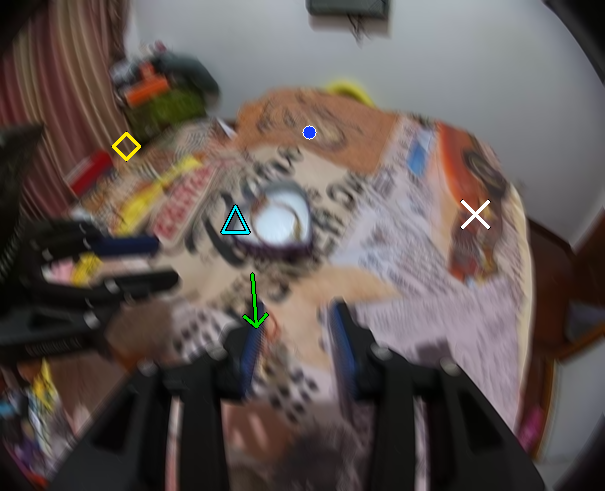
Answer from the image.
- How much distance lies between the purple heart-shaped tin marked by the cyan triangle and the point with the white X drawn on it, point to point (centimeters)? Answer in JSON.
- {"result_cm": 47.1}
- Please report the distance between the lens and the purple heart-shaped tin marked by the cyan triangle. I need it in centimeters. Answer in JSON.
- {"result_cm": 27.4}
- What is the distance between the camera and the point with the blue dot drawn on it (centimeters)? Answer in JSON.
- {"result_cm": 48.6}
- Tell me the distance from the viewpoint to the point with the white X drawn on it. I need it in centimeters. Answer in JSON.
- {"result_cm": 38.4}
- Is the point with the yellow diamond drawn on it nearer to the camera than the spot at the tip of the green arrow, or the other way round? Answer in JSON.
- {"result": "spot at the tip of the green arrow"}
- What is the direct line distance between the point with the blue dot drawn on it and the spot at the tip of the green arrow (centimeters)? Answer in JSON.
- {"result_cm": 49.2}
